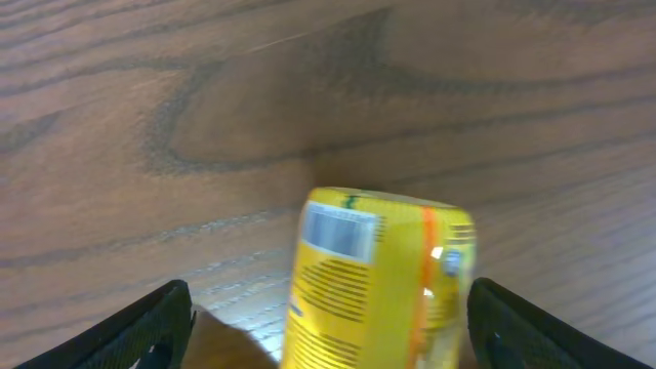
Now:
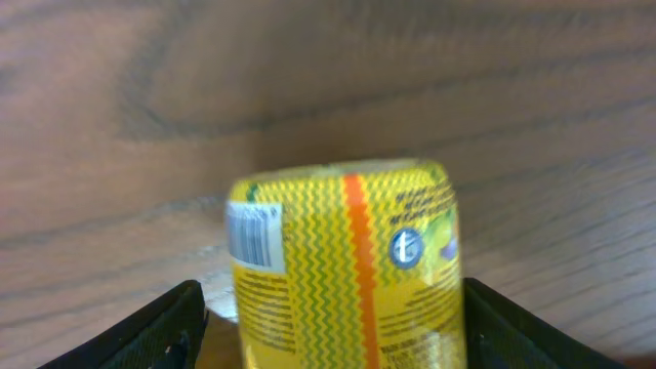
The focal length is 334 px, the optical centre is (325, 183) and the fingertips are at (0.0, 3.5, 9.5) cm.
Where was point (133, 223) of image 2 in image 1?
[153, 243]
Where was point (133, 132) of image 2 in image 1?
[157, 168]
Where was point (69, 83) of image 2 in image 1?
[105, 127]
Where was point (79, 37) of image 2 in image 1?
[117, 90]
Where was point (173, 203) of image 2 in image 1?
[188, 226]
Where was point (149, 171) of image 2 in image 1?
[168, 199]
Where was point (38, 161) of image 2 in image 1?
[74, 190]
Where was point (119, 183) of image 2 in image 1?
[142, 209]
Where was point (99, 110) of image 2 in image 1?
[129, 149]
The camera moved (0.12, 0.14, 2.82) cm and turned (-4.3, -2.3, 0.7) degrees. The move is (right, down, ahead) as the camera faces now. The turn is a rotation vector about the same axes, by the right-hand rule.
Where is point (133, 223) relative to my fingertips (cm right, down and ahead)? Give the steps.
Same point in image 1: (153, 243)
Lens distortion: small
With the camera's turn undone = (153, 243) rotated by (4.3, 2.3, -0.7) degrees = (172, 218)
Parallax in x = 172 - 133 = 39 px
Pixels from centre = 172 - 325 = -153 px
Depth = (focal length * move right - pixels from centre * move ahead) / parallax = (334 * 0.12 - (-153) * 2.82) / 39 = (40.08 - (-431.46)) / 39 = 471.54 / 39 = 12.1 cm
Right of the camera = (x - centre x) * depth / focal length = (133 - 325) * 12.1 / 334 = -7.0 cm
Down from the camera = (y - centre y) * depth / focal length = (223 - 183) * 12.1 / 334 = 1.4 cm
From the fingertips = (right, down, depth) - fingertips = (-7.0, 1.4, 12.1) - (0.0, 3.5, 9.5) = (-7.0, -2.1, 2.6) cm
If I closed now, would that point be between the fingertips? no
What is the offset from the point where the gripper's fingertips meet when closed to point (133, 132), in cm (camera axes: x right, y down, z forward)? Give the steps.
Same point in image 1: (157, 168)
Lens distortion: small
With the camera's turn undone = (157, 168) rotated by (4.3, 2.3, -0.7) degrees = (172, 145)
Parallax in x = 172 - 133 = 39 px
Pixels from centre = 172 - 325 = -153 px
Depth = (focal length * move right - pixels from centre * move ahead) / parallax = (334 * 0.12 - (-153) * 2.82) / 39 = (40.08 - (-431.46)) / 39 = 471.54 / 39 = 12.1 cm
Right of the camera = (x - centre x) * depth / focal length = (133 - 325) * 12.1 / 334 = -7.0 cm
Down from the camera = (y - centre y) * depth / focal length = (132 - 183) * 12.1 / 334 = -1.8 cm
From the fingertips = (right, down, depth) - fingertips = (-7.0, -1.8, 12.1) - (0.0, 3.5, 9.5) = (-7.0, -5.3, 2.6) cm
If I closed now, would that point be between the fingertips? no
